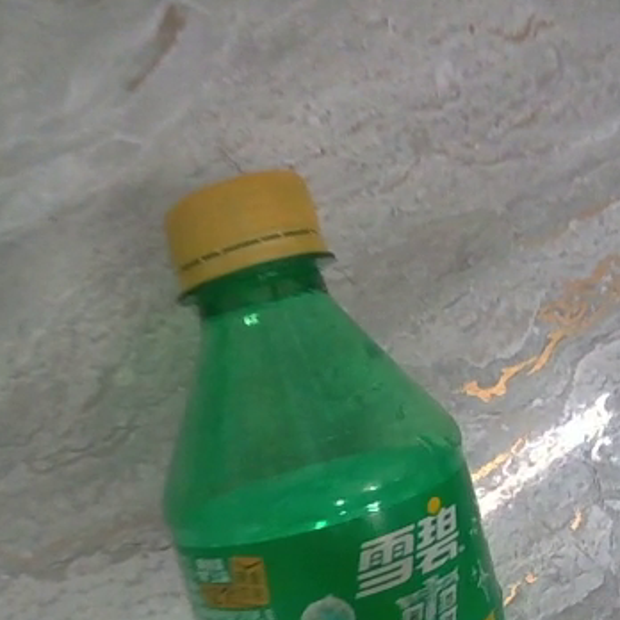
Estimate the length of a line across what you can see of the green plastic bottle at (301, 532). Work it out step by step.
True size ~ 5.4 cm
Endpoints: (181, 564), (472, 488)
Apparent size = sqrt((472 - 181)**2 + (564 - 488)**2) = 301 px
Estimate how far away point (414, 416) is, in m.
0.123
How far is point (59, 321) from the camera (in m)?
0.168
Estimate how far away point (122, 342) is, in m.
0.169
